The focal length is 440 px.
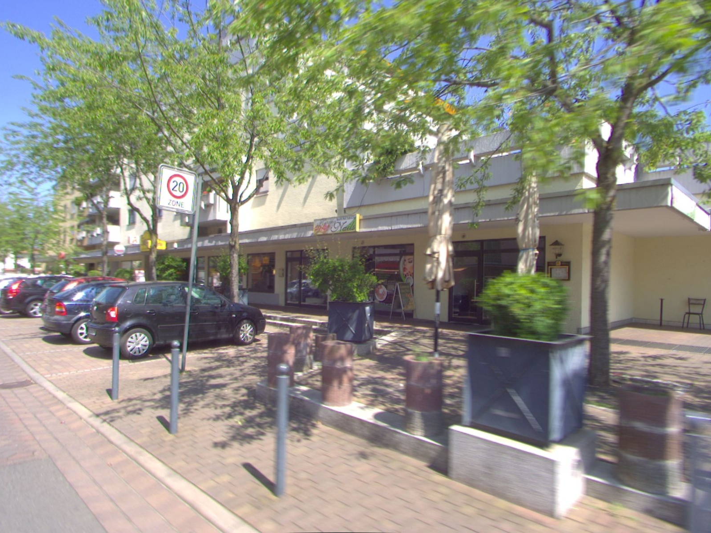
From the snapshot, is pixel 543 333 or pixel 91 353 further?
pixel 91 353

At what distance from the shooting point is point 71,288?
34.2ft

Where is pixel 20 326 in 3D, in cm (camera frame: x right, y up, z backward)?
(-988, -171, -1244)

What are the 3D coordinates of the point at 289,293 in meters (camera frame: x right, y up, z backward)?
(-2.99, -1.19, -19.70)

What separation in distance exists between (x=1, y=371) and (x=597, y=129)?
30.2ft

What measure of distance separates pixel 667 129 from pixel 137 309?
8.48m

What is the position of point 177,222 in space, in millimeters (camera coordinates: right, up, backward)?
(-11563, 2719, -27958)

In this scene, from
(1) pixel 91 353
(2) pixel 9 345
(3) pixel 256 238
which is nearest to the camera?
(1) pixel 91 353

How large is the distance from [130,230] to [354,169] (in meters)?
33.3

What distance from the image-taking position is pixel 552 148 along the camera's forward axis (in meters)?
3.34

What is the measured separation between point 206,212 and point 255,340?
1266 centimetres

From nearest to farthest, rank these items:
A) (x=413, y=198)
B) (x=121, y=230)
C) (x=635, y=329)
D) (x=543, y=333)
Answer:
(x=543, y=333) → (x=635, y=329) → (x=413, y=198) → (x=121, y=230)

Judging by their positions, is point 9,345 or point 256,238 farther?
point 256,238

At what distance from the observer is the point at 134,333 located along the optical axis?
27.2ft

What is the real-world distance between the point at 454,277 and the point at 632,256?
1083cm

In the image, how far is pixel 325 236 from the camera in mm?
15239

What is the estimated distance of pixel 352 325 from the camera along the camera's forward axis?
765 centimetres

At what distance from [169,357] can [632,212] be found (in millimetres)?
9724

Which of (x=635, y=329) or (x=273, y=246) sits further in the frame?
(x=273, y=246)

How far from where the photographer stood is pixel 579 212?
906 cm

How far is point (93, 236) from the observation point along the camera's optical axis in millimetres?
39021

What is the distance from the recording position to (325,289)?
26.0 feet

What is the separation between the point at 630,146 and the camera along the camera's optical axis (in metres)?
3.10
